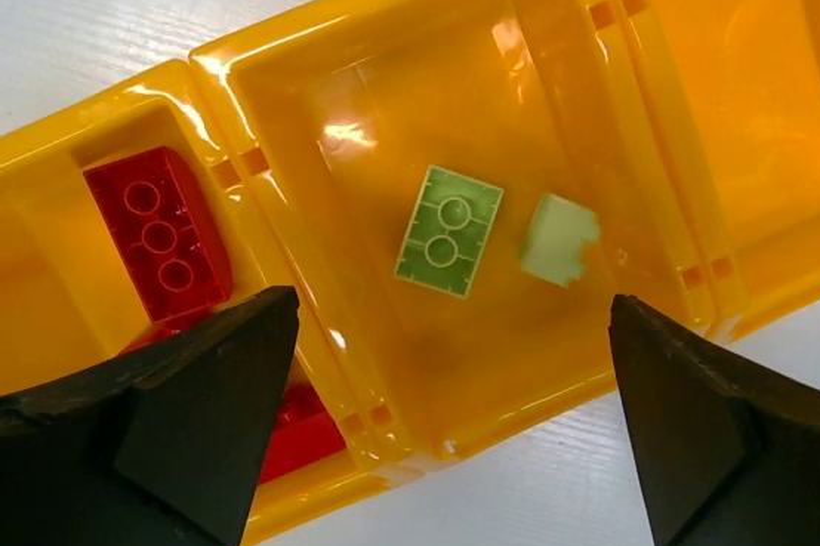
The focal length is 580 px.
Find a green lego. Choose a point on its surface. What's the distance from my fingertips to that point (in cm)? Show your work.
Where the fingertips would meet: at (449, 305), depth ≈ 14.9 cm
Green lego: at (455, 209), depth ≈ 23.3 cm
Forward = object depth − fingertip depth = 23.3 − 14.9 = 8.4 cm
Right of the fingertips ≈ -0.1 cm
Down from the fingertips ≈ -2.9 cm
Distance = √(forward² + right² + down²) = √(8.4² + (-0.1)² + (-2.9)²) = 8.9 cm
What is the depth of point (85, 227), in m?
0.237
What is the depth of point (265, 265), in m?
0.174
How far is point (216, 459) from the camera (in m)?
0.106
